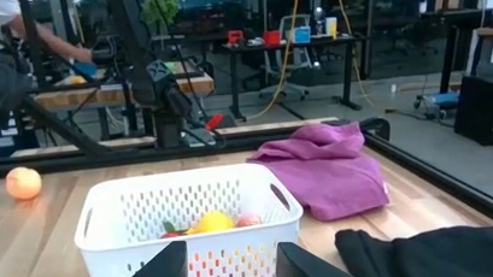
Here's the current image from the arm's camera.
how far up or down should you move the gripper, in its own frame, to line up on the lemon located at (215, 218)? 4.4 inches down
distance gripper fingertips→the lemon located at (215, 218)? 11.5 inches
